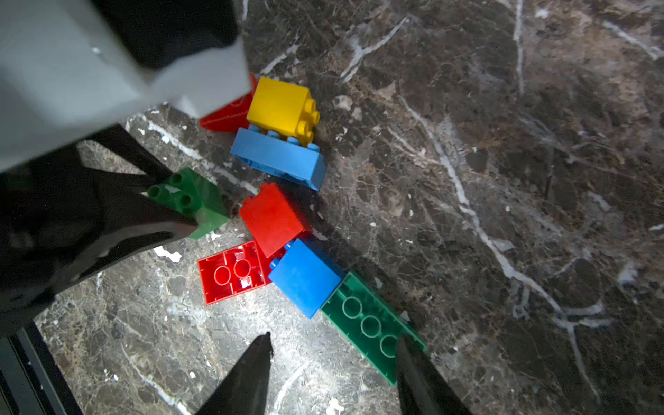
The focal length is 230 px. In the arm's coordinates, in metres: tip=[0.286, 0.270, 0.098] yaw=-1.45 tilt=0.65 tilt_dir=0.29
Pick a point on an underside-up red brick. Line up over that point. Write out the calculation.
Underside-up red brick: at (233, 275)
Where the gripper would land: (341, 311)
Error right in the image ≈ -0.080 m
Error up in the image ≈ 0.021 m
Image right, in the arm's axes = (cos(yaw), sin(yaw)) = (cos(-1.45), sin(-1.45)) = (0.121, -0.993)
Image up, in the arm's axes = (-sin(yaw), cos(yaw)) = (0.993, 0.121)
Move = error right * image right + error up * image up = -0.080 * (0.121, -0.993) + 0.021 * (0.993, 0.121) = (0.011, 0.082) m
Target = tip + move = (0.286, 0.270) + (0.011, 0.082) = (0.297, 0.352) m
Length of the move = sqrt(0.011^2 + 0.082^2) = 0.083 m
Already lined up (within 0.02 m)? 0.083 >= 0.02, so no
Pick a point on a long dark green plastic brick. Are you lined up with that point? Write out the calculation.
Long dark green plastic brick: at (367, 323)
Where the gripper would land: (341, 311)
Error right in the image ≈ 0.016 m
Error up in the image ≈ -0.007 m
Image right, in the arm's axes = (cos(yaw), sin(yaw)) = (cos(-1.45), sin(-1.45)) = (0.121, -0.993)
Image up, in the arm's axes = (-sin(yaw), cos(yaw)) = (0.993, 0.121)
Move = error right * image right + error up * image up = 0.016 * (0.121, -0.993) + (-0.007) * (0.993, 0.121) = (-0.005, -0.017) m
Target = tip + move = (0.286, 0.270) + (-0.005, -0.017) = (0.281, 0.253) m
Length of the move = sqrt((-0.005)^2 + (-0.017)^2) = 0.018 m
Lined up (within 0.02 m)? 0.018 < 0.02, so yes
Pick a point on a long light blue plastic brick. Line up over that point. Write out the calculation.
Long light blue plastic brick: at (280, 158)
Where the gripper would land: (341, 311)
Error right in the image ≈ -0.041 m
Error up in the image ≈ 0.097 m
Image right, in the arm's axes = (cos(yaw), sin(yaw)) = (cos(-1.45), sin(-1.45)) = (0.121, -0.993)
Image up, in the arm's axes = (-sin(yaw), cos(yaw)) = (0.993, 0.121)
Move = error right * image right + error up * image up = -0.041 * (0.121, -0.993) + 0.097 * (0.993, 0.121) = (0.091, 0.052) m
Target = tip + move = (0.286, 0.270) + (0.091, 0.052) = (0.377, 0.322) m
Length of the move = sqrt(0.091^2 + 0.052^2) = 0.105 m
Already lined up (within 0.02 m)? 0.105 >= 0.02, so no
